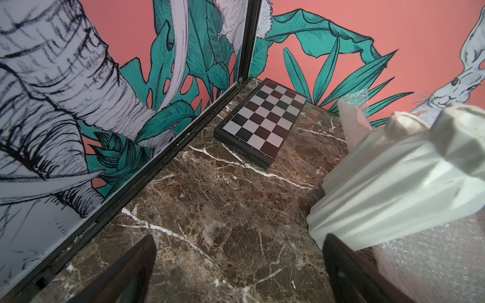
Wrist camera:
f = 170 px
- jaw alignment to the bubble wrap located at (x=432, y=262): 344 mm to the right, 219 mm down
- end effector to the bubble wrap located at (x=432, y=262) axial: 119 mm
